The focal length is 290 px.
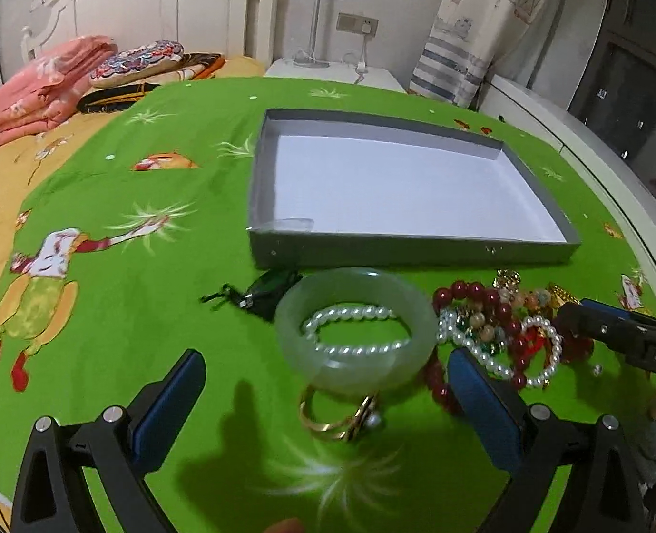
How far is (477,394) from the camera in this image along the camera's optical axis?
0.274 feet

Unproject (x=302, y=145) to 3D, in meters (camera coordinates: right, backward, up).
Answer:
(-0.025, -0.267, 0.117)

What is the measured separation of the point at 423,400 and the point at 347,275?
0.082 m

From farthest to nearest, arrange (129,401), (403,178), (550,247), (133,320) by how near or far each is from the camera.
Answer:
(403,178), (550,247), (133,320), (129,401)

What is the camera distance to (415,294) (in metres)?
0.148

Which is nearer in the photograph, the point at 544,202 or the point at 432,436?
the point at 432,436

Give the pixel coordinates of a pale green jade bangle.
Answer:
(357, 330)

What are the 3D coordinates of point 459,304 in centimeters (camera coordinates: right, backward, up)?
(8.0, -16.5, -2.3)

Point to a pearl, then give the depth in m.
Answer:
(338, 416), 0.133 m

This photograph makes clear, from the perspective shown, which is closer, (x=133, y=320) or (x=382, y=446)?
(x=382, y=446)

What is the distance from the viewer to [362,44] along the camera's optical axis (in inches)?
40.58

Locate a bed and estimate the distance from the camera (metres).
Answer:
[114, 251], 0.172 metres

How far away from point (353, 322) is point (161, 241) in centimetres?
14.1

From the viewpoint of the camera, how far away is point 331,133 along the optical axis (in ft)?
0.909

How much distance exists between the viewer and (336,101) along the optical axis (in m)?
0.366

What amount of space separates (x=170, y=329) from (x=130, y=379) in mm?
39

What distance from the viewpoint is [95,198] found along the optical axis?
0.660 feet

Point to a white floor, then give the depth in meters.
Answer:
[416,192], 0.246 meters

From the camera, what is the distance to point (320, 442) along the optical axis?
124 millimetres

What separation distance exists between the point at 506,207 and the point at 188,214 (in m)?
0.297

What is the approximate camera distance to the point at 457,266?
0.202m

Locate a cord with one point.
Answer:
[262, 297]
